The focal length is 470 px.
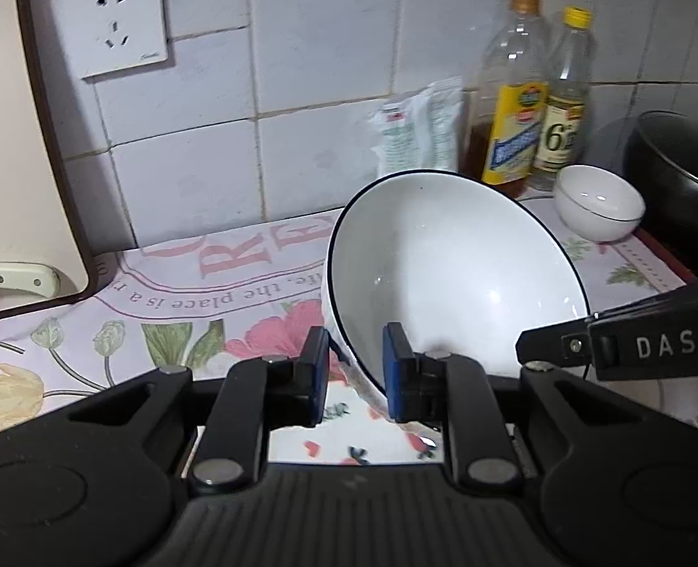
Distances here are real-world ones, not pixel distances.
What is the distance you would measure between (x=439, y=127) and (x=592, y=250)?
23.6 centimetres

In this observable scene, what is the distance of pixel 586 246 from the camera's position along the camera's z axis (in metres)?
0.51

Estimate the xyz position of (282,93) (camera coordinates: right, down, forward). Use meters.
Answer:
(-0.066, -0.186, 0.430)

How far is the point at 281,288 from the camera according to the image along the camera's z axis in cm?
45.3

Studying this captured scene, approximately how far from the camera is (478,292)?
21.4 centimetres

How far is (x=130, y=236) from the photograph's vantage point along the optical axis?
0.47m

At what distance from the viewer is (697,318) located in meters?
0.09

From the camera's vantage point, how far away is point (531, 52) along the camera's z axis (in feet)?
1.47

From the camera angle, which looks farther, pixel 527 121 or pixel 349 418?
pixel 527 121

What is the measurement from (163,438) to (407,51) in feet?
1.52

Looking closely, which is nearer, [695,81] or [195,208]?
[195,208]

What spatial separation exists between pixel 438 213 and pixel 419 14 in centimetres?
31.8

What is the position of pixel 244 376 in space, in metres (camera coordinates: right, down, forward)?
(-0.022, 0.020, 0.097)

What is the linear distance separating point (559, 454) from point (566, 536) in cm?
2.4

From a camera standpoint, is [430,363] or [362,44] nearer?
[430,363]

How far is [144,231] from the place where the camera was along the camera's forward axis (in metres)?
0.48

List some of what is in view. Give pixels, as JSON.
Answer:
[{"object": "small white bowl", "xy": [599, 202]}]

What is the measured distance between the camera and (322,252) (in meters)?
0.49
